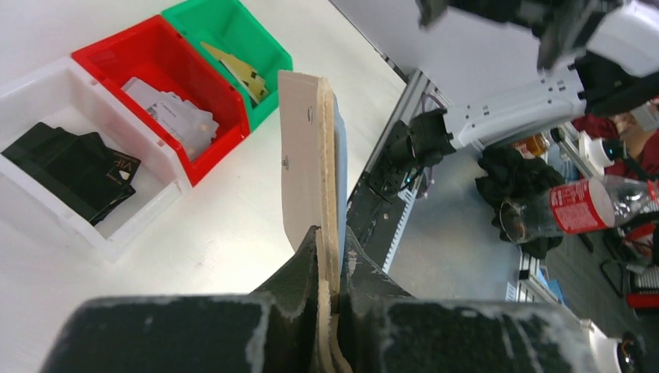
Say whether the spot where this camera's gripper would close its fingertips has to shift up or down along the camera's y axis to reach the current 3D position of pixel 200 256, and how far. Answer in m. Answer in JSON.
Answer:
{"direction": "down", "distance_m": 0.071}

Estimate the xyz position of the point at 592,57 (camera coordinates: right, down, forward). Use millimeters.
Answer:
(354, -178, 458)

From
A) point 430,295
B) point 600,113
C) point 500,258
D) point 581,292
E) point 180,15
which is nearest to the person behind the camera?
point 180,15

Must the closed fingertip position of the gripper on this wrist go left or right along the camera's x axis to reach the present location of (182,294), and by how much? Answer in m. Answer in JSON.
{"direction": "left", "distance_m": 0.183}

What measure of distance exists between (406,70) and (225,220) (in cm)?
64.5

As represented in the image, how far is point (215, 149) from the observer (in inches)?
17.20

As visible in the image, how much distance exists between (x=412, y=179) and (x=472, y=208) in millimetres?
209

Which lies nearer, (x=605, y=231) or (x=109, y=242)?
(x=109, y=242)

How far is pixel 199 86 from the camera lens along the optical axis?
0.456 metres

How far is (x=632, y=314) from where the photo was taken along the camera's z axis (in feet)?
11.076

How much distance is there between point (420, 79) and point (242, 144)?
21.05 inches

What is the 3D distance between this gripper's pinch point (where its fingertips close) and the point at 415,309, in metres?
0.116

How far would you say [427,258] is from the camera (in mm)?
669

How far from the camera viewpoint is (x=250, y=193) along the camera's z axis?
1.634 ft

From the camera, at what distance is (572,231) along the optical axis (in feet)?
2.329

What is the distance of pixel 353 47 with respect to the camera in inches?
29.23

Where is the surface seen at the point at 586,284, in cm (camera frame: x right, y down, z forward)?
(225.4, 87.3, 298.5)

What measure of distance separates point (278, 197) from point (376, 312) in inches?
19.56

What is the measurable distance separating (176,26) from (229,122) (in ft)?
0.443

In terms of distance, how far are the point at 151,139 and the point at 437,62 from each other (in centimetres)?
70.3

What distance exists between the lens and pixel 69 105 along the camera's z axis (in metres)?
0.394

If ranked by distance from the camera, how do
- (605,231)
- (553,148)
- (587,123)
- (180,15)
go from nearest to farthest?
(180,15) → (553,148) → (587,123) → (605,231)

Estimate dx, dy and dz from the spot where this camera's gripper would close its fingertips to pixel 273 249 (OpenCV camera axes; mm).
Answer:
(-88, 72, 342)

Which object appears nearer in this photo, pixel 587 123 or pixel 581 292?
pixel 587 123

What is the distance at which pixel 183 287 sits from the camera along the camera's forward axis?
410 millimetres

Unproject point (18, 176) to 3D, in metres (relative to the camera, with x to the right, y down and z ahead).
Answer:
(-0.281, -0.010, 0.296)

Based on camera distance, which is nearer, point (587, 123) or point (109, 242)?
point (109, 242)
